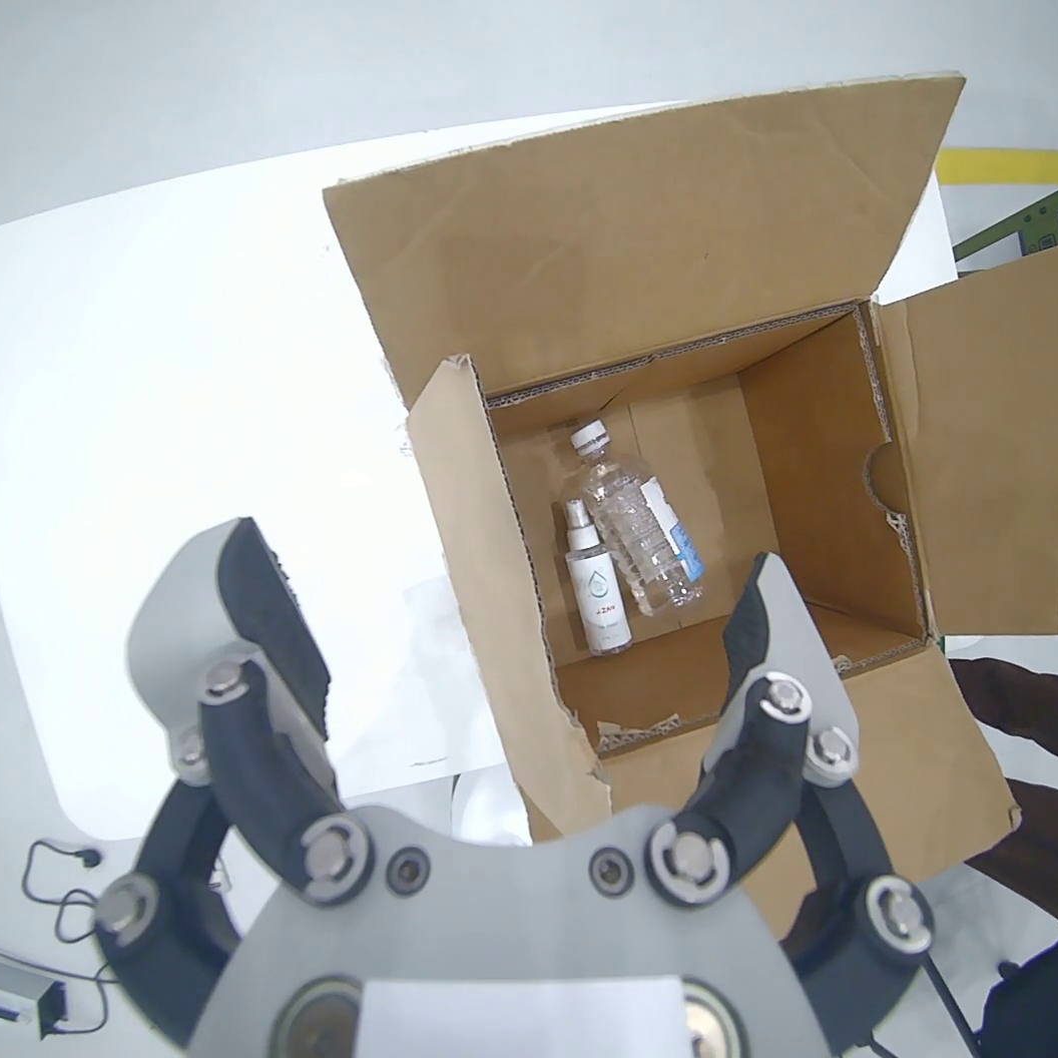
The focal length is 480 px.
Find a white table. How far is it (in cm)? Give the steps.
Location: (143, 399)
Endpoints: (295, 154), (406, 783)
Span in the image = √((406 − 295)² + (783 − 154)²) = 639 px
Physical span ≈ 59.2 cm
Distance = focal length × physical span ÷ span in the image = 480 × 59.2 ÷ 639 = 44.5 cm
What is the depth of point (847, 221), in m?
0.247
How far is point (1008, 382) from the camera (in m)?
0.257
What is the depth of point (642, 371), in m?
0.314
